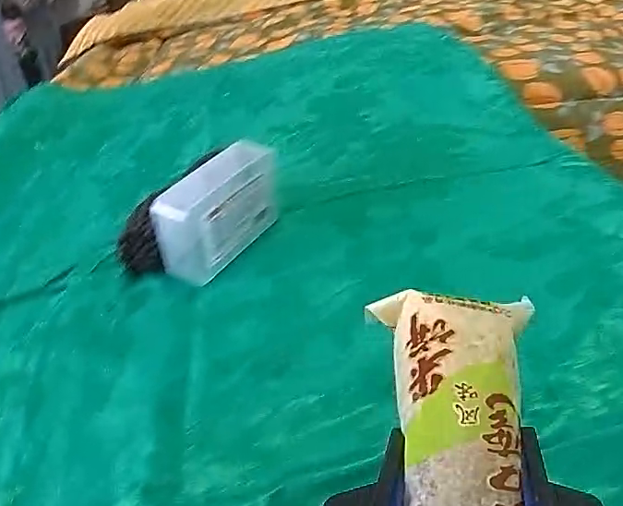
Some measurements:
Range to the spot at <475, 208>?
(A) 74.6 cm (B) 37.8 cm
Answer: (B) 37.8 cm
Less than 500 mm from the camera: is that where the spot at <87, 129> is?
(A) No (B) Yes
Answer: (A) No
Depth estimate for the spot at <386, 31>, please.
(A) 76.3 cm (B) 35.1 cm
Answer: (A) 76.3 cm
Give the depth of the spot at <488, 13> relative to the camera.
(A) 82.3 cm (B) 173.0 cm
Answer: (A) 82.3 cm
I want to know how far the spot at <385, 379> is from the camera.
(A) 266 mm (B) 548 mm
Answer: (A) 266 mm
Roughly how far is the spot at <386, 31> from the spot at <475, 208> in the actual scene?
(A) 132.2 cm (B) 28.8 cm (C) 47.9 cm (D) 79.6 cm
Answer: (C) 47.9 cm
